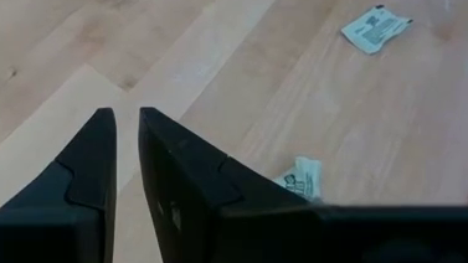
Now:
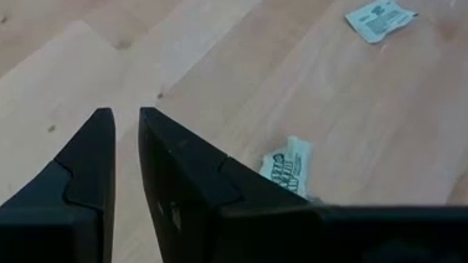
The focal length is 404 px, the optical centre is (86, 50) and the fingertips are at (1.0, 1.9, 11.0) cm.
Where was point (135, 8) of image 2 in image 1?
[136, 46]
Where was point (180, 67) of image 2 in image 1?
[184, 100]
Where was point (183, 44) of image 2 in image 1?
[184, 76]
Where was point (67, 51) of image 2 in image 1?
[76, 96]
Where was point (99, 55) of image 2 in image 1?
[106, 96]
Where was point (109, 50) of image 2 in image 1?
[115, 90]
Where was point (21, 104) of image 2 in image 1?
[37, 153]
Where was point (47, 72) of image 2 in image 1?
[59, 119]
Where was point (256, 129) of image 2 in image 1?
[264, 153]
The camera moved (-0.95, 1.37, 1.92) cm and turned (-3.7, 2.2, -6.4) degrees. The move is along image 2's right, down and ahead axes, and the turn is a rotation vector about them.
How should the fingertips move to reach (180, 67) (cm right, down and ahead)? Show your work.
In image 1: (184, 100)
Lens distortion: small
With the camera's turn undone = (184, 100) rotated by (3.7, -2.2, 6.4) degrees = (163, 83)
Shift in x = 163 - 180 = -17 px
Pixels from centre = 163 - 86 = 77 px
Depth = (focal length * move right - pixels from centre * move ahead) / shift = (404 * (-0.95) - 77 * 1.92) / (-17) = (-383.8 - 147.84) / (-17) = -531.64 / (-17) = 31.3 cm
Right of the camera = (x - centre x) * depth / focal length = (180 - 86) * 31.3 / 404 = 7.3 cm
Down from the camera = (y - centre y) * depth / focal length = (67 - 50) * 31.3 / 404 = 1.3 cm
Offset = (right, down, depth) - fingertips = (7.3, 1.3, 31.3) - (1.0, 1.9, 11.0) = (6.3, -0.6, 20.3) cm
Between the fingers? no
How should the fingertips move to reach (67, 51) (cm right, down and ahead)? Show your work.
In image 1: (76, 96)
Lens distortion: small
With the camera's turn undone = (76, 96) rotated by (3.7, -2.2, 6.4) degrees = (57, 68)
Shift in y = 68 - 51 = 17 px
Pixels from centre = 68 - 50 = 18 px
Depth = (focal length * move down - pixels from centre * move ahead) / shift = (404 * 1.37 - 18 * 1.92) / 17 = (553.48 - 34.56) / 17 = 518.92 / 17 = 30.5 cm
Right of the camera = (x - centre x) * depth / focal length = (67 - 86) * 30.5 / 404 = -1.4 cm
Down from the camera = (y - centre y) * depth / focal length = (51 - 50) * 30.5 / 404 = 0.1 cm
Offset = (right, down, depth) - fingertips = (-1.4, 0.1, 30.5) - (1.0, 1.9, 11.0) = (-2.4, -1.8, 19.5) cm
Between the fingers? no
